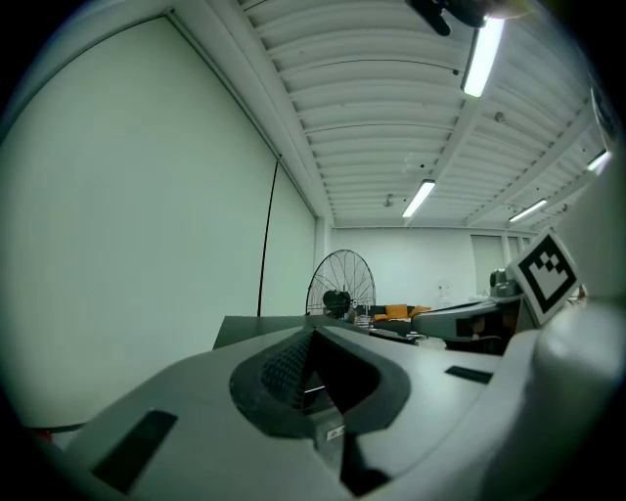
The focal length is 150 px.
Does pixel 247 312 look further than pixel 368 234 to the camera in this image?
No

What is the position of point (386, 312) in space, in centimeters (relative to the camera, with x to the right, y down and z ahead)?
(179.9, 146.6, 319.4)

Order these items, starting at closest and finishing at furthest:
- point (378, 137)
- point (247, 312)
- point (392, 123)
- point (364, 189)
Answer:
point (247, 312) < point (392, 123) < point (378, 137) < point (364, 189)

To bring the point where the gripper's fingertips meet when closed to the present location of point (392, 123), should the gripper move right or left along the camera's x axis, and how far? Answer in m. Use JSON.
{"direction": "right", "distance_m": 0.921}

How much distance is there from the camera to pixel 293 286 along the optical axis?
2.014 meters

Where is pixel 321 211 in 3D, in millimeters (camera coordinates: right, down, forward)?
(196, -841, 3045)

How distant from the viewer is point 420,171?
190.6 centimetres

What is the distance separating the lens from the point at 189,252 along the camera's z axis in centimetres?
65.9

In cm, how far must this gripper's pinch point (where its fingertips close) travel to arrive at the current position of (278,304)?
162.1

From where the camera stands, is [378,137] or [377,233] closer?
[378,137]

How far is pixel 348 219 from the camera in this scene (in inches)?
153.90

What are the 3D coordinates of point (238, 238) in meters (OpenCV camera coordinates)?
(-0.553, -0.101, 1.040)

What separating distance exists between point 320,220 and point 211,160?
258.3 cm

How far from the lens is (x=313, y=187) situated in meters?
2.283

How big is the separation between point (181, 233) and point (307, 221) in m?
2.185

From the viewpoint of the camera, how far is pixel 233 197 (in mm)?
976

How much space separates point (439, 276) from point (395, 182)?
2640 mm

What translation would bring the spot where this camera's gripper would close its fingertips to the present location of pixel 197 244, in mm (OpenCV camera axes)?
(-650, -96, 597)

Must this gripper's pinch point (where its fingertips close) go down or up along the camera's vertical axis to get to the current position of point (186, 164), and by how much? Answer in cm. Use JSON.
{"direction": "up", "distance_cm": 52.7}

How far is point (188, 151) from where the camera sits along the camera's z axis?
1.916 feet

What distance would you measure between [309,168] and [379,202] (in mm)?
1772

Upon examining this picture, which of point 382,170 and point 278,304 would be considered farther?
point 382,170

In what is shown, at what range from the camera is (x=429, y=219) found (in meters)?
3.236

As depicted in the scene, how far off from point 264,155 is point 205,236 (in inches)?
42.29

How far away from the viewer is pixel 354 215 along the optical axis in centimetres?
370.3

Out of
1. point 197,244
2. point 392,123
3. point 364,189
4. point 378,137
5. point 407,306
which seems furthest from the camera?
point 407,306

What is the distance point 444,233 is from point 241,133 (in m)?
4.722
